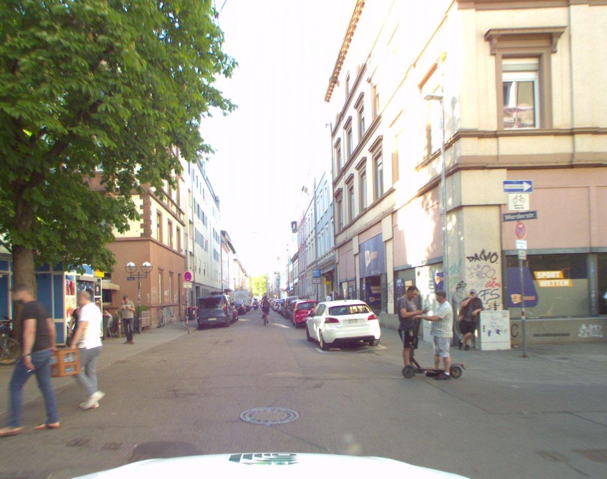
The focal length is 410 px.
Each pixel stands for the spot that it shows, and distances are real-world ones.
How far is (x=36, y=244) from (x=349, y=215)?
1903 cm

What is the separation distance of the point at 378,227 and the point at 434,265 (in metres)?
5.99

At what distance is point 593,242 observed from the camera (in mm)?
12428

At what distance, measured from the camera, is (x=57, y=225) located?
10.6m

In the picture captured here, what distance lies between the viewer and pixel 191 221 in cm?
3756

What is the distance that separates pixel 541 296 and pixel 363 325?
495 cm

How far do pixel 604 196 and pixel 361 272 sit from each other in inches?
478

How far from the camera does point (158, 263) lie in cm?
2390

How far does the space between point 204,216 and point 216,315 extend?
24534mm

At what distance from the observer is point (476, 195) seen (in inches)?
482

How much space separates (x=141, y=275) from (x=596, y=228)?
19.9 metres

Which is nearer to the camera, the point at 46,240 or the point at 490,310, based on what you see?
the point at 46,240

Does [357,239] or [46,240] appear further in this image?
[357,239]

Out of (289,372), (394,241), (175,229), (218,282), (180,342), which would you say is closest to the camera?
(289,372)

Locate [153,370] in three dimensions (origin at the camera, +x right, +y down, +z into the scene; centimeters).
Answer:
(-336, 286, 854)

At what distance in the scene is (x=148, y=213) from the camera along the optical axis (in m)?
22.8

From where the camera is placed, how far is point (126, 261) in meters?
22.3

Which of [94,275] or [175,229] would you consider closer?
[94,275]

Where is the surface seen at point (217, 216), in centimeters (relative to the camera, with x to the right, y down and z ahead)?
(-1282, -323, 5934)

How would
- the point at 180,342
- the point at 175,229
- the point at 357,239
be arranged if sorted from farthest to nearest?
the point at 175,229, the point at 357,239, the point at 180,342

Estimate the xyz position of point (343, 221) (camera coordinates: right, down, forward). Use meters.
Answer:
(2.44, -1.07, 28.01)

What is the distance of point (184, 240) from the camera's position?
32.9 metres

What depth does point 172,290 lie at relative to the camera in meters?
28.0
